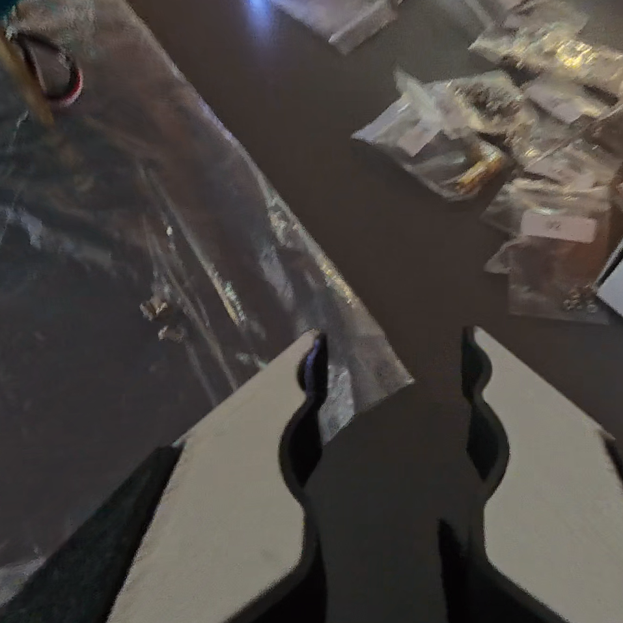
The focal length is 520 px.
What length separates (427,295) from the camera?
0.660 feet

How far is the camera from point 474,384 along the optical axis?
0.397 ft

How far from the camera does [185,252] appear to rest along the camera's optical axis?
21.6cm

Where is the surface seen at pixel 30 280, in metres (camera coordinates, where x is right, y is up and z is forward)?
(-0.096, 0.007, 0.213)

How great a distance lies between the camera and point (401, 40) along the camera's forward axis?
0.902 ft

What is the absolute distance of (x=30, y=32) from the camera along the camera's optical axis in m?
0.267

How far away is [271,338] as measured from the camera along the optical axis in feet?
0.641

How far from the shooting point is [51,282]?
0.212m

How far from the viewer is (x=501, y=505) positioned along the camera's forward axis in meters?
0.073

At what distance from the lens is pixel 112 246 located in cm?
21.9
